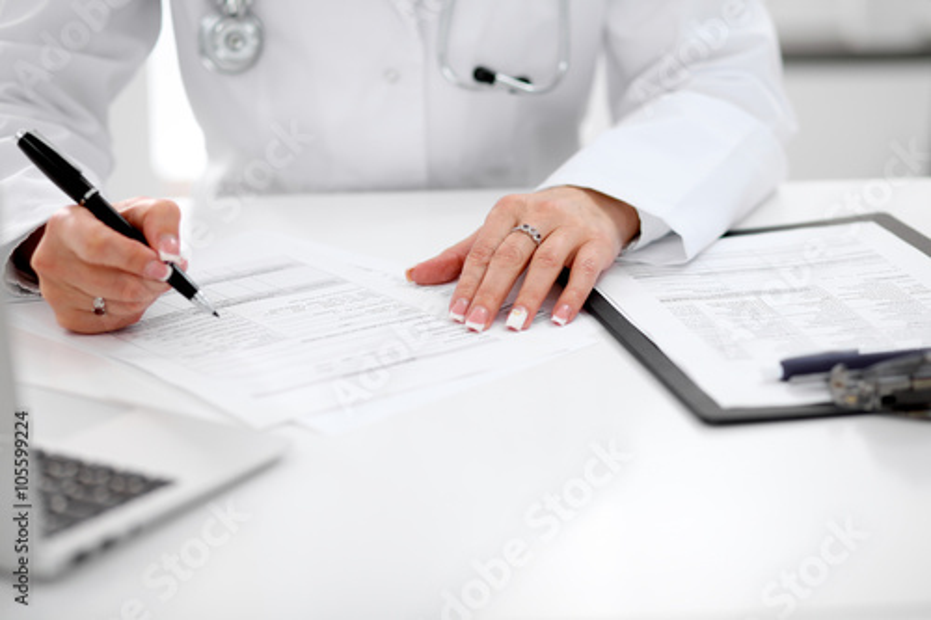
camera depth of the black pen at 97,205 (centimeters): 73.9
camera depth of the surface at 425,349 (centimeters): 72.8
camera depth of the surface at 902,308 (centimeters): 74.8
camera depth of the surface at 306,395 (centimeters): 68.0
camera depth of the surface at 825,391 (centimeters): 67.8
